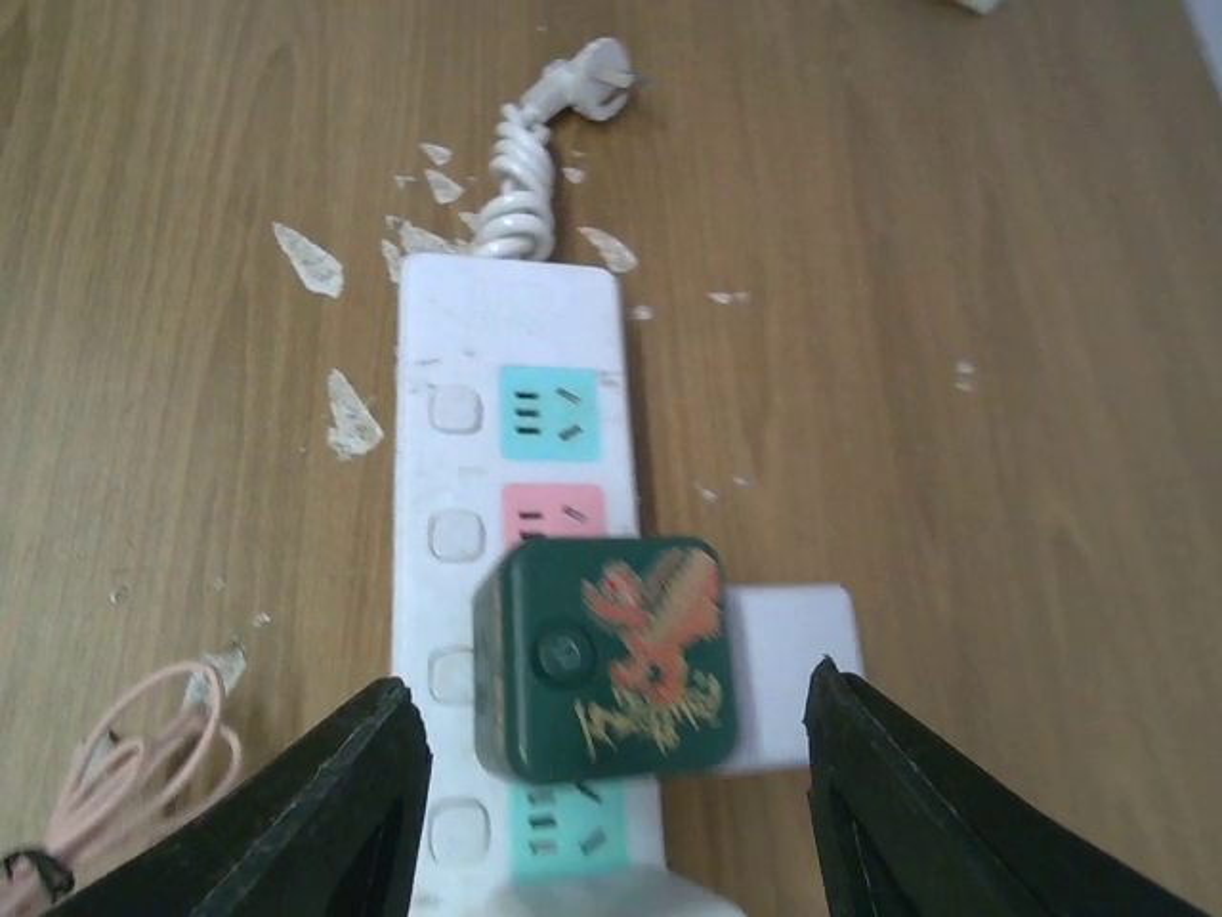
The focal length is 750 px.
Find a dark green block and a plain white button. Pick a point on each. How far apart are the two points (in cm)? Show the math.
Dark green block: at (604, 679), depth ≈ 16.9 cm
Plain white button: at (455, 530), depth ≈ 23.0 cm
Gap in the image plane ≈ 5.4 cm
Depth gap = 23.0 - 16.9 = 6.1 cm
Total distance = √(gap in the image plane² + depth gap²) = √(5.4² + 6.1²) = 8.1 cm
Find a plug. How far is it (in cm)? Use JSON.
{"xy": [592, 85], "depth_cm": 32.2}
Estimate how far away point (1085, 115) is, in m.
0.441
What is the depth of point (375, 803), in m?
0.076
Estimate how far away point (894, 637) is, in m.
0.293
